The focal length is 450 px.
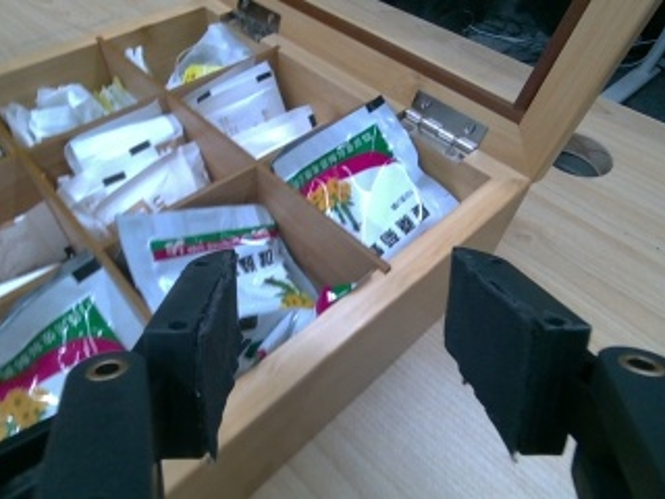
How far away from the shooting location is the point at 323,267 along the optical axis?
18.1cm

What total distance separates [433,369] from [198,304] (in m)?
0.161

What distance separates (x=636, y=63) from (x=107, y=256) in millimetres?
2012

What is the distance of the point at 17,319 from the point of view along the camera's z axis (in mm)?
132

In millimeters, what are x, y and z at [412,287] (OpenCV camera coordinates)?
(27, 13, 154)

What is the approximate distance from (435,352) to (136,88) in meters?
0.202

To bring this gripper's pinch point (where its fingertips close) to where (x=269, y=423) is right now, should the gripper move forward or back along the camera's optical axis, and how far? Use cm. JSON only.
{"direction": "forward", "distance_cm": 2.0}

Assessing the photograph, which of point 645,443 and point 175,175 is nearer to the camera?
point 645,443

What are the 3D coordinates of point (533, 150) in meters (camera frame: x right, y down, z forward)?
(0.080, -0.040, 0.186)

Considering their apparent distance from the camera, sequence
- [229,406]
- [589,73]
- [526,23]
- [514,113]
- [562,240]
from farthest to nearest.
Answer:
[526,23] > [562,240] > [514,113] > [589,73] > [229,406]

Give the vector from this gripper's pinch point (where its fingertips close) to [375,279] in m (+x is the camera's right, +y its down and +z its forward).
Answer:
(0.012, 0.003, 0.038)

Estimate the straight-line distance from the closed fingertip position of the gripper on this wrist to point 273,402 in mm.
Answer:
42

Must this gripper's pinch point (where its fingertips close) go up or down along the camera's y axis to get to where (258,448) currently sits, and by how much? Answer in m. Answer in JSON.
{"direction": "down", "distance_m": 0.056}

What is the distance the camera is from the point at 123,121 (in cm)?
19.9

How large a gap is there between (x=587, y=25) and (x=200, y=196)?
0.493 feet

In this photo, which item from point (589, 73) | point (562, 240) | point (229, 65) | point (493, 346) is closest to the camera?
point (493, 346)

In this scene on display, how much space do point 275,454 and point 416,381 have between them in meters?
0.077

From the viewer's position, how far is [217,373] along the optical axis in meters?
0.078

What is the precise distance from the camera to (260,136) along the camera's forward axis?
23.6cm

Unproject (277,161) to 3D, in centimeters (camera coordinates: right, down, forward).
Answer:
(-2.2, -3.5, 17.9)

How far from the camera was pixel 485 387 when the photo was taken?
8.6 cm

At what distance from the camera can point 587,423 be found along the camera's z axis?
0.070 meters

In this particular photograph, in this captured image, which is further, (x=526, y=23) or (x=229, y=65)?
(x=526, y=23)

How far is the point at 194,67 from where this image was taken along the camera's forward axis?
10.11 inches

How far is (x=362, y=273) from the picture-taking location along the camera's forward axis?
161 millimetres

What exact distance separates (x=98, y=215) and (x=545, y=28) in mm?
1816

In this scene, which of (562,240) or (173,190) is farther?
(562,240)
